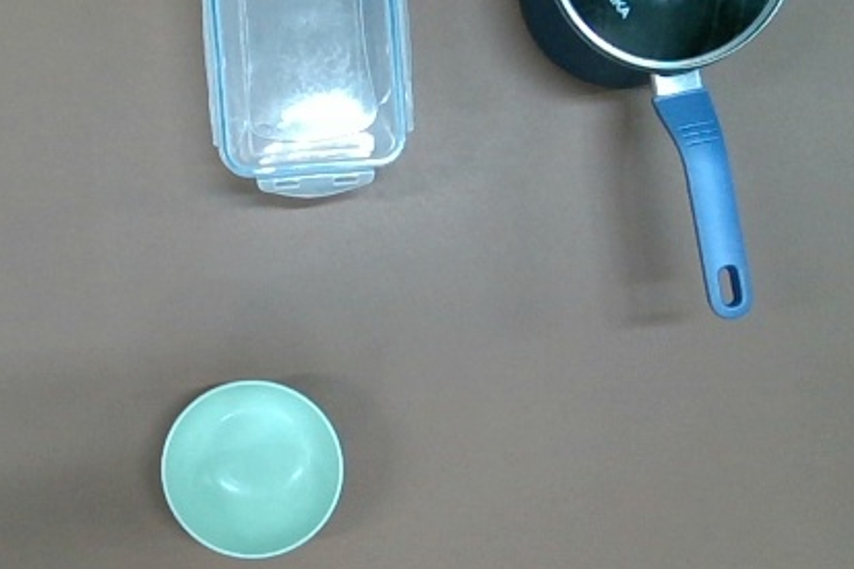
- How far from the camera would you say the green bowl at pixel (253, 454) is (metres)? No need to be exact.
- 0.63 metres
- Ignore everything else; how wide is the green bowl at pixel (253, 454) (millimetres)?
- 139 millimetres
